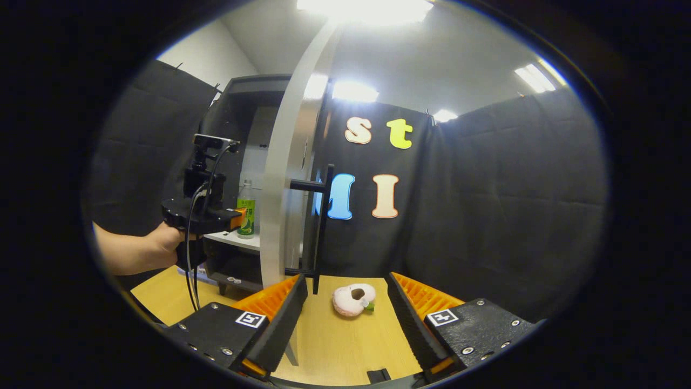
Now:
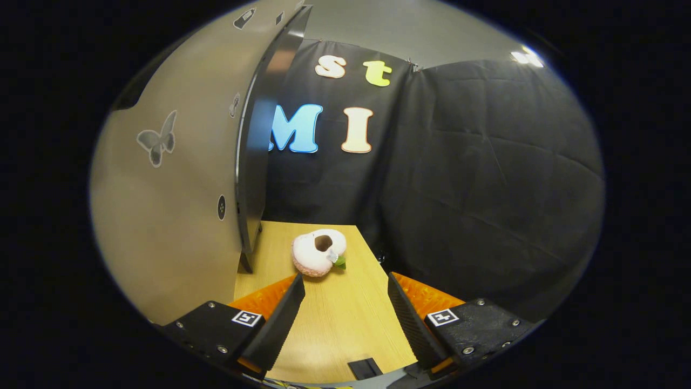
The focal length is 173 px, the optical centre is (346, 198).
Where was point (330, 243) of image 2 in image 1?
[363, 294]
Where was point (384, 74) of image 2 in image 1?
[406, 134]
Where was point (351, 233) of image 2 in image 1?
[380, 285]
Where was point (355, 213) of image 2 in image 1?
[384, 267]
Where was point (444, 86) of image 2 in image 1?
[460, 143]
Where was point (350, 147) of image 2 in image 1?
[380, 213]
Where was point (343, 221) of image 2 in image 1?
[374, 276]
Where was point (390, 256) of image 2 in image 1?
hidden
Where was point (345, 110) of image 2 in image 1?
[374, 178]
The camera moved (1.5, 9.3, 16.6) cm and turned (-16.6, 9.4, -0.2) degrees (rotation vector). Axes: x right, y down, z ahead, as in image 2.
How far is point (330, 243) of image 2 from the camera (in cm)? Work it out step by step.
Match in image 1: (363, 294)
Lens distortion: too large to triangulate
Estimated depth ≈ 52.0 cm
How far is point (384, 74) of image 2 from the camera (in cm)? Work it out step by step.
Match in image 1: (406, 134)
Lens distortion: too large to triangulate
Estimated depth ≈ 83.9 cm
